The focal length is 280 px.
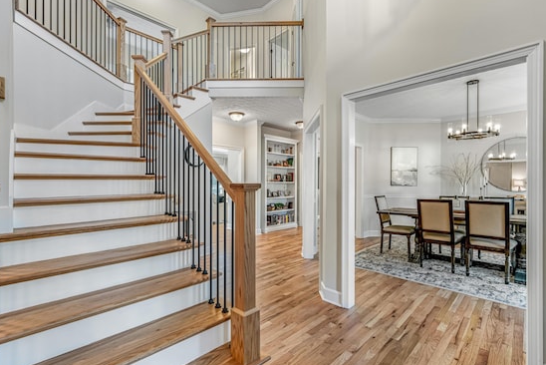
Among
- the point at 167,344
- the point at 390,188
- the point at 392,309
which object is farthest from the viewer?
the point at 390,188

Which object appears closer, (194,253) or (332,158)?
(194,253)

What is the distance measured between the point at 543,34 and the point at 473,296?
2.53m

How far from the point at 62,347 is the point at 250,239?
106cm

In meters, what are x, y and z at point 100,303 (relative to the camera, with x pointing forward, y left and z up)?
(1.48, 0.95, -0.66)

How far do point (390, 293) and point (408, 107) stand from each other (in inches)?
150

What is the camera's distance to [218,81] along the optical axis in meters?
4.43

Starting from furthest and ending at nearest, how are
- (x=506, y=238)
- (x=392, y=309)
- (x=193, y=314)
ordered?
(x=506, y=238)
(x=392, y=309)
(x=193, y=314)

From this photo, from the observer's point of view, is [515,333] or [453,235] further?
[453,235]

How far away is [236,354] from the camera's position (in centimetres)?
157

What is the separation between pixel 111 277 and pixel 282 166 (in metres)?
5.58

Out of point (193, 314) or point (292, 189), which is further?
point (292, 189)

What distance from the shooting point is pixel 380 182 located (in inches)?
256

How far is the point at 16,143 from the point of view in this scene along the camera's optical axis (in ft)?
8.29

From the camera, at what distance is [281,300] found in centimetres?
286

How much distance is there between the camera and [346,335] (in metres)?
2.24

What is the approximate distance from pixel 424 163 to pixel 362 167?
1.48 meters

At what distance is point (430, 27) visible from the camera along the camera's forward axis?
2.20 metres

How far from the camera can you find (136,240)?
6.81 feet

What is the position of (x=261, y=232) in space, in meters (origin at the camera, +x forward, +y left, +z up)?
(6.37, 0.27, -1.16)

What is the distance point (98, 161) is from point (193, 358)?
6.58ft

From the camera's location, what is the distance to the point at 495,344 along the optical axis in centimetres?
216

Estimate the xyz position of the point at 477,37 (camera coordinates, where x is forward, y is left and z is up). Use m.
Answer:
(1.98, -1.42, 1.01)
